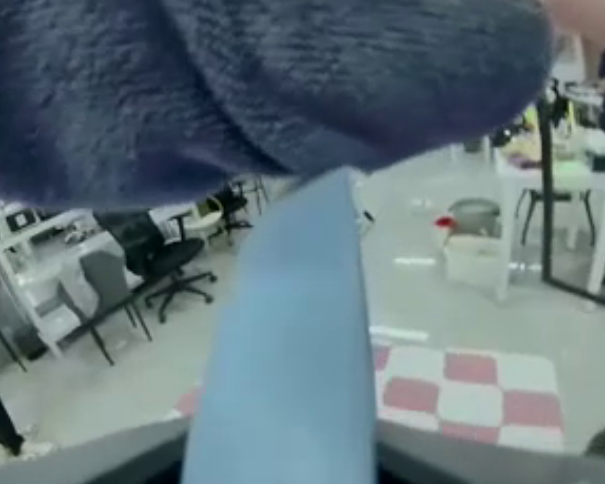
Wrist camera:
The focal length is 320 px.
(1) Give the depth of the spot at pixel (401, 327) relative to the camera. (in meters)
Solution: ~1.829 m
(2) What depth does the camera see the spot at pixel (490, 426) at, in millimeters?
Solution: ~395 mm
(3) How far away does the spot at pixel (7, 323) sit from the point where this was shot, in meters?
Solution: ~1.910 m
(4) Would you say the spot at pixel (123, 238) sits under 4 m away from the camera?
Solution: yep
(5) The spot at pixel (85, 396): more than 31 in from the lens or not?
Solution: yep
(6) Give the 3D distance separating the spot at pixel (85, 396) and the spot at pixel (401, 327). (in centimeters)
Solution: ~199.7 cm
